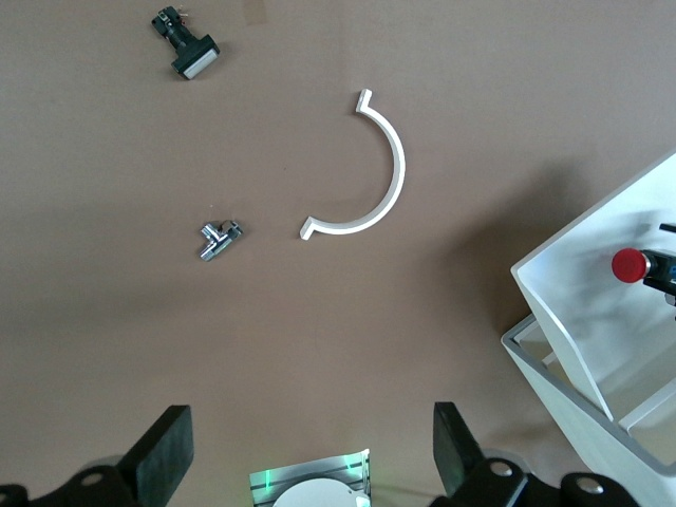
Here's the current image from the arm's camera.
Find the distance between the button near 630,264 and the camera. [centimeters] The depth is 44.7 centimeters.
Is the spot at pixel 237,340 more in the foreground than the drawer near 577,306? No.
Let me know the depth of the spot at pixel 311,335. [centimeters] Around 58.3 centimeters.
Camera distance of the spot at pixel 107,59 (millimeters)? About 431 millimeters.
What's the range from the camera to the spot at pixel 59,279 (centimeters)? Somewhere near 49.2 centimeters.
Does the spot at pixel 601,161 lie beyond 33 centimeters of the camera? Yes.
